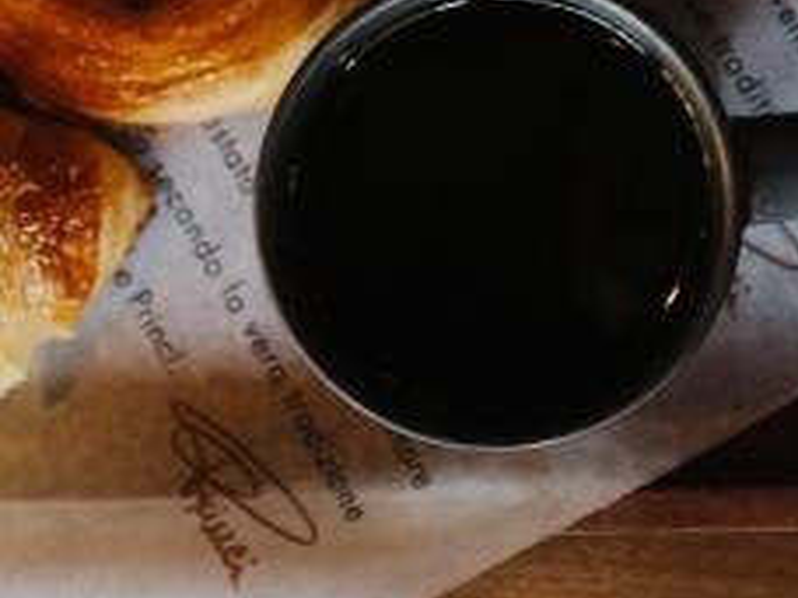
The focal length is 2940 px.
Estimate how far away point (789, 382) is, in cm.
57.2
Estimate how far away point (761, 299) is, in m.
0.57
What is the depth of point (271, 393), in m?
0.58
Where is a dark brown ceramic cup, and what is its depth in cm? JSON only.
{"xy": [523, 208], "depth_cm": 54.8}
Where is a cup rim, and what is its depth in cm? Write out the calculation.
Pixel: (596, 12)
Edges: (344, 19), (715, 312)
Span in pixels = √((715 − 344)² + (312 − 19)²) = 473 px
Real span ≈ 8.7 cm
Depth = focal length × real span ÷ span in pixels = 2940 × 8.7 ÷ 473 = 54.1 cm
